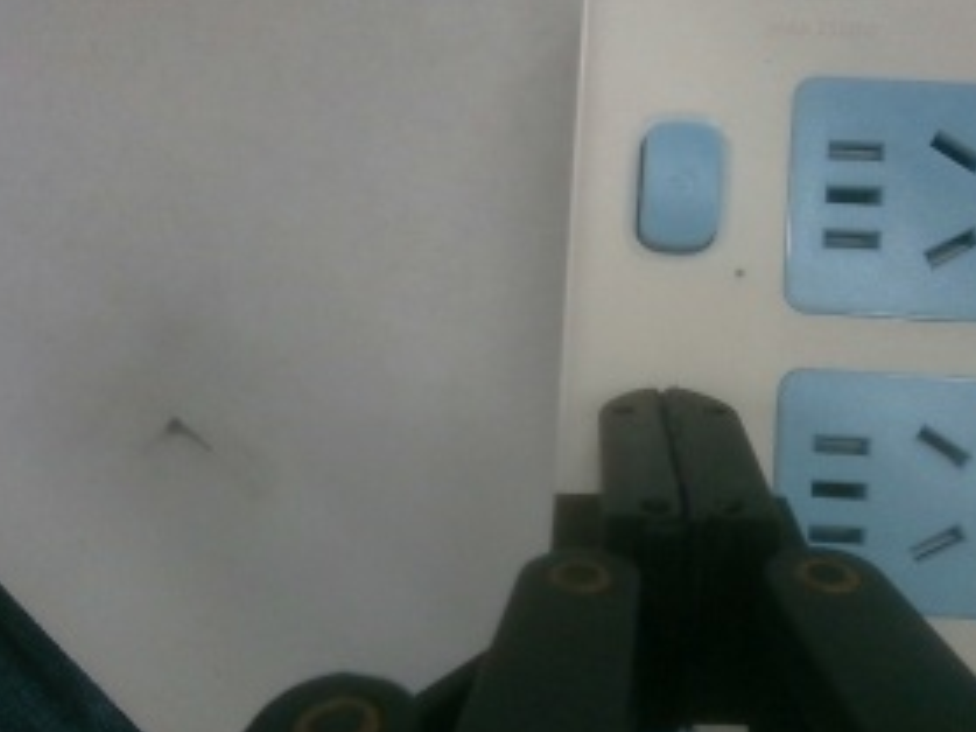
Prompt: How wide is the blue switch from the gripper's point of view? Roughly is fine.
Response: That'd be about 12 millimetres.

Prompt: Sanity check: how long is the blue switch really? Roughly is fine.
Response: I'd say 19 millimetres.

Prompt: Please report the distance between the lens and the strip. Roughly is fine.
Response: It's 110 millimetres away.

